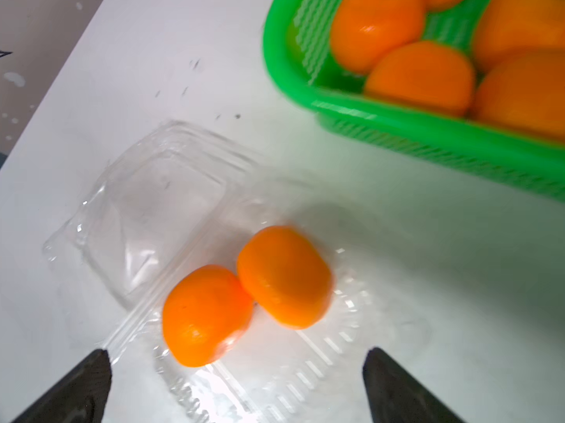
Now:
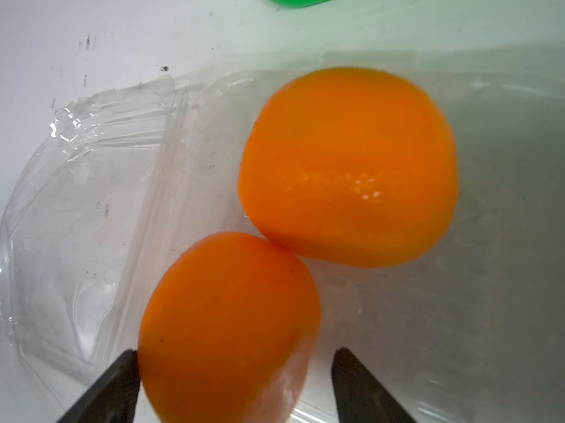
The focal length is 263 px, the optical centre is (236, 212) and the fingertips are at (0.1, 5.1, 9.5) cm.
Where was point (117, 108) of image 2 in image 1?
[196, 139]
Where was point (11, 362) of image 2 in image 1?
[77, 263]
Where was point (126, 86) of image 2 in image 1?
[208, 128]
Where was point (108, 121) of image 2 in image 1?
[188, 144]
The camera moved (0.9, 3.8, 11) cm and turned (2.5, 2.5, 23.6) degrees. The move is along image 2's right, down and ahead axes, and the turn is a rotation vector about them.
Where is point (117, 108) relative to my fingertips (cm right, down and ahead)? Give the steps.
In image 1: (196, 139)
Lens distortion: small
Corrected for the turn = (196, 139) rotated by (-2.5, -2.5, -23.6) degrees = (161, 175)
Parallax in y = 175 - 108 = 67 px
Pixels from centre = 175 - 212 = -37 px
Depth = (focal length × move down - pixels from centre × move ahead) / parallax = (263 × 3.8 - (-37) × 11) / 67 = (999.4 - (-407)) / 67 = 1406.4 / 67 = 21.0 cm
Right of the camera ≈ -9.6 cm
Down from the camera ≈ -7.8 cm
Offset = (right, down, depth) - fingertips = (-9.6, -7.8, 21.0) - (0.1, 5.1, 9.5) = (-9.7, -12.9, 11.5) cm
Would closing now pinch that exact spot? no
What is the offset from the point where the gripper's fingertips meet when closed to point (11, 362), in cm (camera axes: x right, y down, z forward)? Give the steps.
In image 1: (77, 263)
Lens distortion: small
Corrected for the turn = (77, 263) rotated by (-2.5, -2.5, -23.6) degrees = (97, 341)
Parallax in x = 97 - 11 = 86 px
Pixels from centre = 97 - 236 = -139 px
Depth = (focal length × move right - pixels from centre × move ahead) / parallax = (263 × 0.9 - (-139) × 11) / 86 = (236.7 - (-1529)) / 86 = 1765.7 / 86 = 20.5 cm
Right of the camera ≈ -17.7 cm
Down from the camera ≈ 10.9 cm
Offset = (right, down, depth) - fingertips = (-17.7, 10.9, 20.5) - (0.1, 5.1, 9.5) = (-17.8, 5.8, 11.0) cm
Would closing now pinch that exact spot? no
